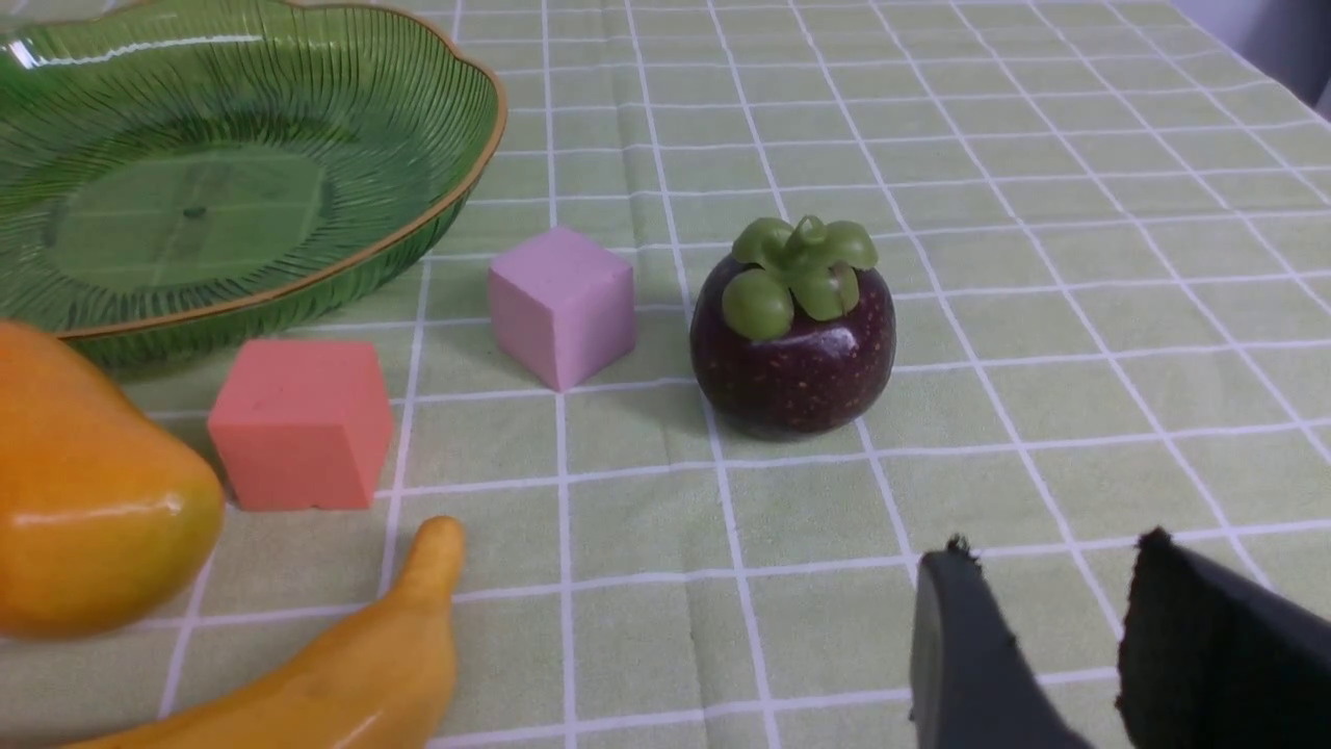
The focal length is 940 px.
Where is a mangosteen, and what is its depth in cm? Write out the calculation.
Location: (792, 329)
Endpoints: (787, 223), (797, 438)
Size in pixels = sqrt((797 - 787)^2 + (438 - 223)^2) = 215 px
Physical size: about 6.4 cm
Distance from the camera = focal length * physical size / size in pixels = 940 * 6.4 / 215 = 28.0 cm
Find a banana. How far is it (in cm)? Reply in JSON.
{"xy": [358, 695], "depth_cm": 19.2}
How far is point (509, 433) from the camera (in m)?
0.295
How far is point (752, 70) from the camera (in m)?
0.486
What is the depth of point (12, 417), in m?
0.210
